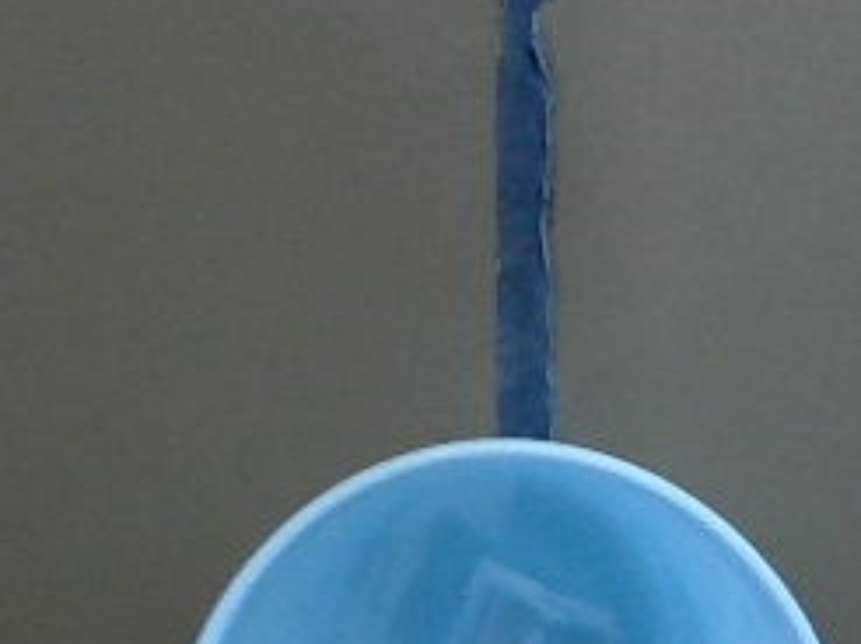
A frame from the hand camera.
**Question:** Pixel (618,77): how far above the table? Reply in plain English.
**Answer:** Its height is 0 mm.

